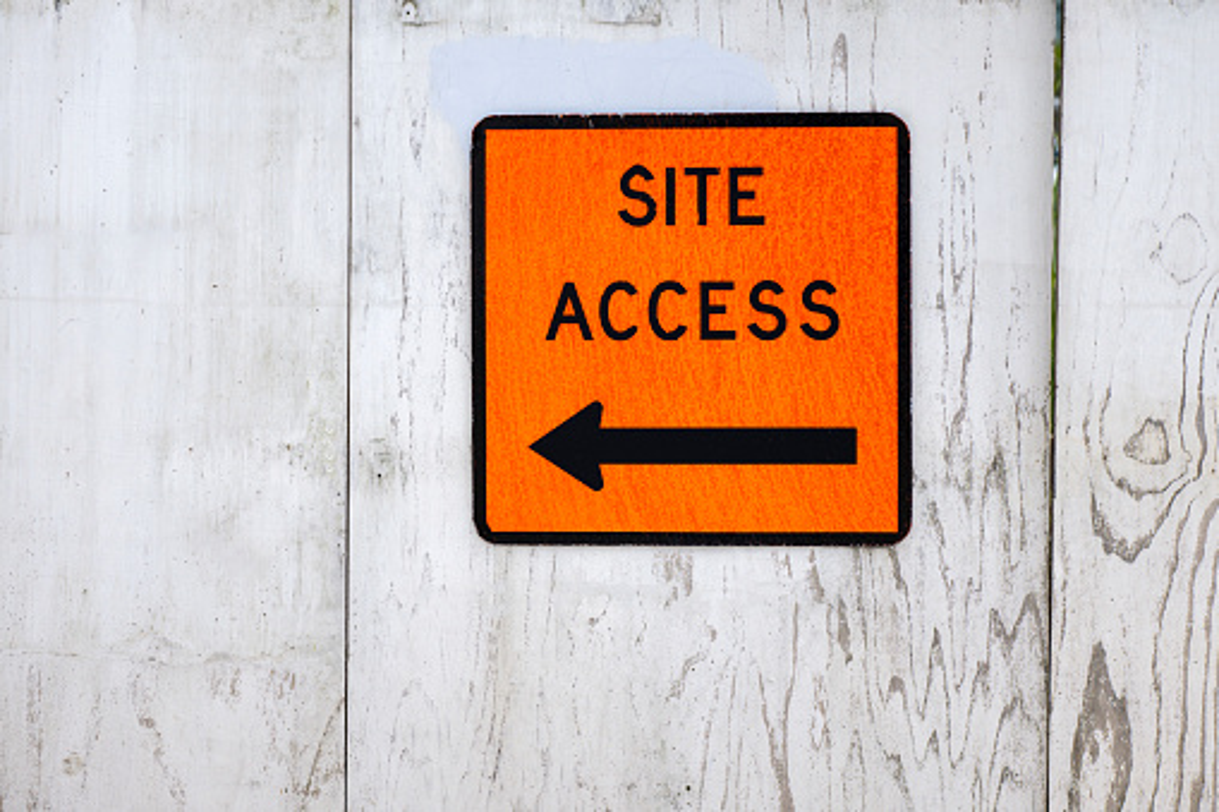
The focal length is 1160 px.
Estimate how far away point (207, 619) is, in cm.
199.3
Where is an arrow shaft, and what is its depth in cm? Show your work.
Position in the image: (726, 446)
Opposite edges: (597, 444), (856, 446)
Apparent size = √((856 - 597)² + (446 - 444)²) = 259 px
Physical size ≈ 43.2 cm
Depth = focal length · physical size / apparent size = 1160 · 43.2 / 259 = 193.5 cm
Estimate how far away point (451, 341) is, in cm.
197.2
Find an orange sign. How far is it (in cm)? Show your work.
Position in the image: (693, 331)
Opposite edges: (477, 341), (908, 317)
Apparent size = √((908 - 477)² + (341 - 317)²) = 432 px
Physical size ≈ 72.2 cm
Depth = focal length · physical size / apparent size = 1160 · 72.2 / 432 = 193.9 cm
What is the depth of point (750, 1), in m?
1.966
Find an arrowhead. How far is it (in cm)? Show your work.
Position in the image: (575, 446)
Opposite edges: (575, 413), (580, 482)
Apparent size = √((580 - 575)² + (482 - 413)²) = 69 px
Physical size ≈ 11.6 cm
Depth = focal length · physical size / apparent size = 1160 · 11.6 / 69 = 195.0 cm
